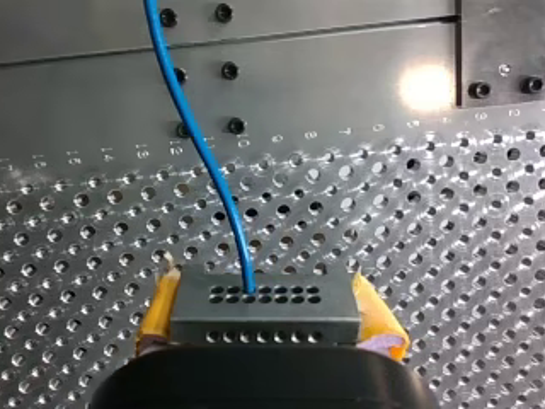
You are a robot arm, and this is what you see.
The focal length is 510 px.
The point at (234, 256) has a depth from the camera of 0.320m.
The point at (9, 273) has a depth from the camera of 0.313m.
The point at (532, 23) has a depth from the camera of 0.294m.
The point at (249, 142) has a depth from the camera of 0.303m.
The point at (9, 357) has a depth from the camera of 0.325m.
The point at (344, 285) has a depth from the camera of 0.118m.
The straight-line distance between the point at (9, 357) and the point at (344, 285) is 0.290m.
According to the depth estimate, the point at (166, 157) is 0.302m from the camera.
